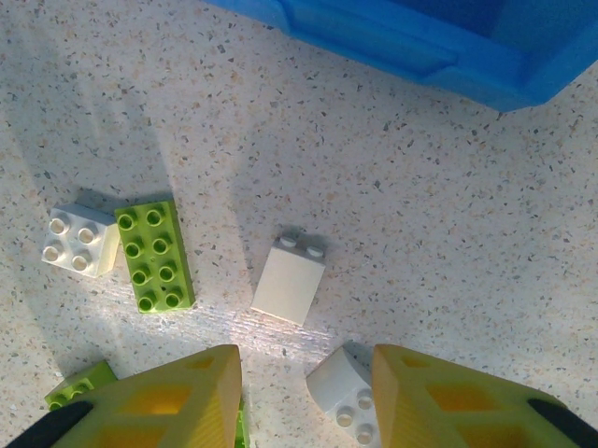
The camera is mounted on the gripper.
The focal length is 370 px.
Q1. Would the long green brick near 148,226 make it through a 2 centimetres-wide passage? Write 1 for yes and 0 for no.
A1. 0

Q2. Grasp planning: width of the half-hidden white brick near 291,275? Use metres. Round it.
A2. 0.03

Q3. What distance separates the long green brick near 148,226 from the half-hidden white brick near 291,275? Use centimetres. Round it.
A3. 8

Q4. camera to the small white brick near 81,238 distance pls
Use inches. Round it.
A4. 8

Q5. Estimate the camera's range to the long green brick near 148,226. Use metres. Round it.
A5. 0.20

